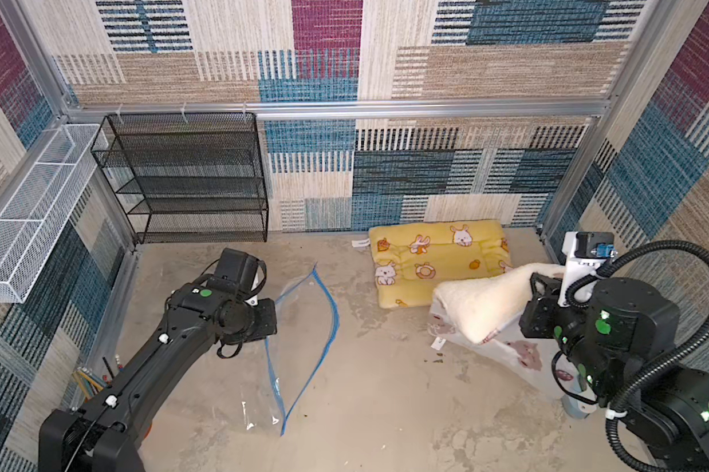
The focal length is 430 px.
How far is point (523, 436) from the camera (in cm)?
87.2
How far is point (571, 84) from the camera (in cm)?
93.9
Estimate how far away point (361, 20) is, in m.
0.827
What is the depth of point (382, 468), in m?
0.841
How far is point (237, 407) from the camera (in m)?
0.869
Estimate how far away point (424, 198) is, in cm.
118.7
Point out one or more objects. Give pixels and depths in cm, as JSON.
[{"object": "black wire mesh shelf", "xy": [180, 178], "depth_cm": 110.8}, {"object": "white wire mesh basket", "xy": [8, 262], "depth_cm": 71.8}]
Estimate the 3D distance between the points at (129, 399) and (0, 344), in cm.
46.9
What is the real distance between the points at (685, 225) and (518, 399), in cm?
44.9
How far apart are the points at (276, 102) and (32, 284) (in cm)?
59.8
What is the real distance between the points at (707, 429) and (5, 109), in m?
1.089
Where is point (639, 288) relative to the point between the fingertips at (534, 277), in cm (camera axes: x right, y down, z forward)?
0.5, 1.1, -20.0
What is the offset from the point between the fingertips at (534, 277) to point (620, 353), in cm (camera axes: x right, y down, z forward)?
-1.2, 7.5, -19.8
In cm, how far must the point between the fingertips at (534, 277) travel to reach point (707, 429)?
27.9
